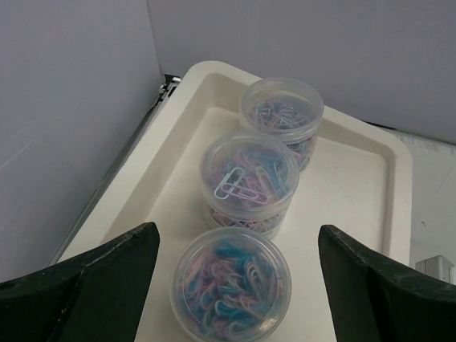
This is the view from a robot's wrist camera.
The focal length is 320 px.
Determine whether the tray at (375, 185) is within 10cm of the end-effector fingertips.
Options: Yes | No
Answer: No
